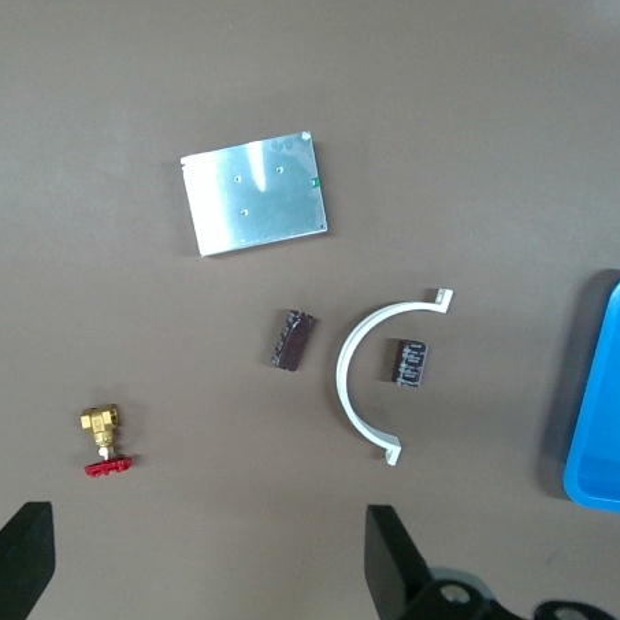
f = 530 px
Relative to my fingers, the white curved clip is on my right.
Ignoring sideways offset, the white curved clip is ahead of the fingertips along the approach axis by 40.9 centimeters.
